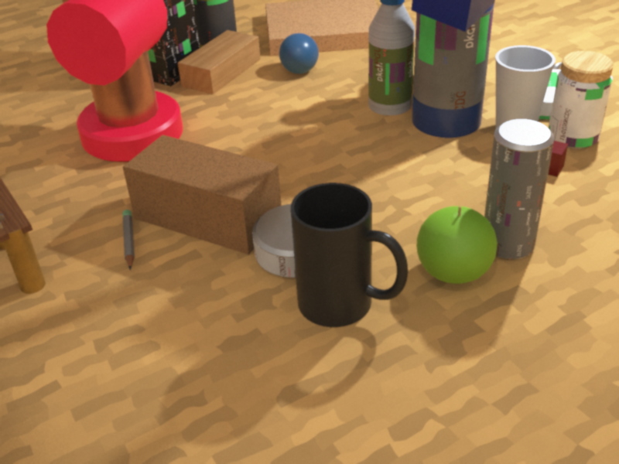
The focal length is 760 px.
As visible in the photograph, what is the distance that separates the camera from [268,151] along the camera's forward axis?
0.938m

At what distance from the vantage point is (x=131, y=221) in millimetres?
829

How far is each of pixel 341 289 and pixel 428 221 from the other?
114 millimetres

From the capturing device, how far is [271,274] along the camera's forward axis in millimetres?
760

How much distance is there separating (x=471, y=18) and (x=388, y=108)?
0.265 meters

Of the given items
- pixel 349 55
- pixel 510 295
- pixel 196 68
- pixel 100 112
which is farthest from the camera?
pixel 349 55

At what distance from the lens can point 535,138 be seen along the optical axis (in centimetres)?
68.5

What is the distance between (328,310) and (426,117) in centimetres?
35.5

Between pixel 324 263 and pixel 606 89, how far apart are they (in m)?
0.429

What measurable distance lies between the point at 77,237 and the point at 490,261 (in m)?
0.433

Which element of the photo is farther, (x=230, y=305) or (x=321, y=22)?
(x=321, y=22)

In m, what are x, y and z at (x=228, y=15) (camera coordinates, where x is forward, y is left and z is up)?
(1.135, 0.120, 0.321)

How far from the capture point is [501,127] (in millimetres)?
702

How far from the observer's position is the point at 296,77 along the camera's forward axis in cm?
109.1

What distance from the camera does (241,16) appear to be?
1.273 m

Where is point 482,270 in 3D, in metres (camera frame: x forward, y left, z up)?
(0.707, -0.160, -0.035)

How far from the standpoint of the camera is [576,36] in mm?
1155

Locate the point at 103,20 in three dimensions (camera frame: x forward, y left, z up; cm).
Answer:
(82.4, 22.3, 22.8)

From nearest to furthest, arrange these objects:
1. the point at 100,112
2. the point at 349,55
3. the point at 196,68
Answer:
the point at 100,112, the point at 196,68, the point at 349,55

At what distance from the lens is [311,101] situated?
1.033 meters

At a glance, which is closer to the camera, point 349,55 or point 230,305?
point 230,305

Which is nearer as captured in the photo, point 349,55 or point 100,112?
point 100,112

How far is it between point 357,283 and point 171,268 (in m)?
0.208
